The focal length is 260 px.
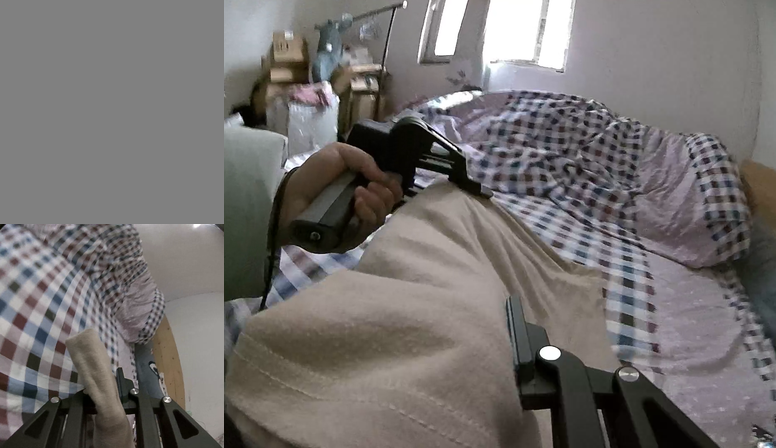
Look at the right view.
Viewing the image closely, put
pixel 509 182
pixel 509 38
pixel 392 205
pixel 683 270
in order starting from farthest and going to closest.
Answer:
pixel 509 38, pixel 509 182, pixel 683 270, pixel 392 205

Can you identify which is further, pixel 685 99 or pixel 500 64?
pixel 500 64

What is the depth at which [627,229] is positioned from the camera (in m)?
0.64

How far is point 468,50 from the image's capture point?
1.15 metres

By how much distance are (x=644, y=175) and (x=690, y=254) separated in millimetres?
318

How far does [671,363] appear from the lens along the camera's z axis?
0.785 ft

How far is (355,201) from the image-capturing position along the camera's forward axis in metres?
0.18

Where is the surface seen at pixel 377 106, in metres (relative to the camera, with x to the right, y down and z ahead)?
(-0.781, -0.776, 1.413)

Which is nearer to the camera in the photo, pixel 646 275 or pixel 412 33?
pixel 646 275

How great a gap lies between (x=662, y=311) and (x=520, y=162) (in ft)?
1.84

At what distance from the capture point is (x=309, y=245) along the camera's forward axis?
151 mm

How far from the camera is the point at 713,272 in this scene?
507mm

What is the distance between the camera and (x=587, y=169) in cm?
74.8

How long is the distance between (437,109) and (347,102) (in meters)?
0.81

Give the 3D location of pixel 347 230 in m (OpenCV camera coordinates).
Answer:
(-0.115, 0.004, 0.169)

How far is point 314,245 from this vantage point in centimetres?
15.3

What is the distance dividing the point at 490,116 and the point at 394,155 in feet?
2.49

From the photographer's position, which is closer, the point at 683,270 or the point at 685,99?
the point at 683,270

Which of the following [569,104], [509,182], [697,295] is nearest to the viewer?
[697,295]

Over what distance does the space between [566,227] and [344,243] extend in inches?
19.08

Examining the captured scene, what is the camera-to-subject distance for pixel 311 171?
167mm

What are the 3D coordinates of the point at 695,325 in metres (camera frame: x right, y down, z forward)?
(0.332, 0.165, 0.316)

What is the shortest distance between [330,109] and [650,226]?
1637 millimetres
